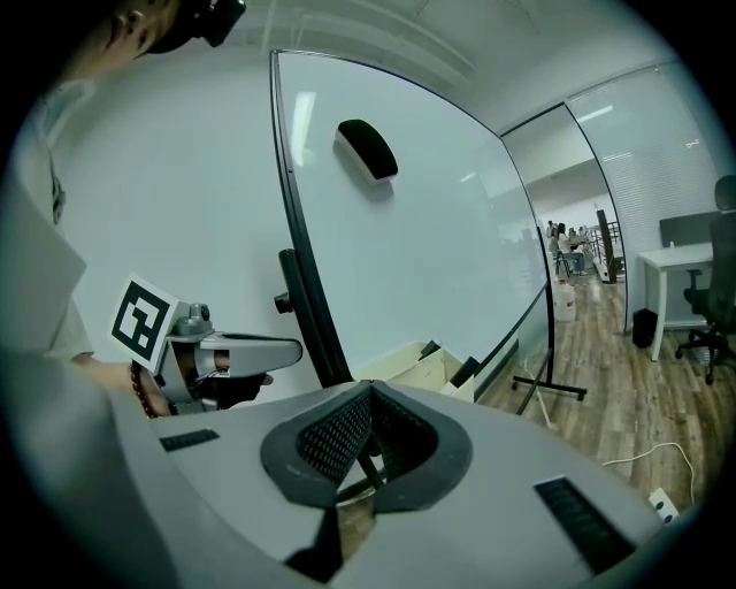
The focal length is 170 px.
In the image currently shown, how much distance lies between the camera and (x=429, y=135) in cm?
35.5

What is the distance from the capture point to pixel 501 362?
140.3cm

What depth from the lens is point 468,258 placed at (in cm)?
37.6

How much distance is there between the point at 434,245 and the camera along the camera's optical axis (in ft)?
1.087

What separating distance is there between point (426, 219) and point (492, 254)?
10.30 inches

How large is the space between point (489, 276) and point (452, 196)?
0.759 feet

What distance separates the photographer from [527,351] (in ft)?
4.338

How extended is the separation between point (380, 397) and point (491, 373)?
1792mm

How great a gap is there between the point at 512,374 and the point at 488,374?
0.276 meters

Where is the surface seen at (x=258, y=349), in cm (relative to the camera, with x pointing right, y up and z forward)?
(-10.5, -5.3, 14.3)

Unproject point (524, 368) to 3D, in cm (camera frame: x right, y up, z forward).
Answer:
(145.8, -71.5, 123.4)

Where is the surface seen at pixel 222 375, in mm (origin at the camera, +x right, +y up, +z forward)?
(-137, -77, 124)

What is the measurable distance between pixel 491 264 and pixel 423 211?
0.265 metres

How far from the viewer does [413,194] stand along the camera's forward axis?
0.315 metres

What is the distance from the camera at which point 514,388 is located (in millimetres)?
1114

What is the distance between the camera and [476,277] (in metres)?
0.388

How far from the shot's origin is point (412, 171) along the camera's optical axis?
12.45 inches
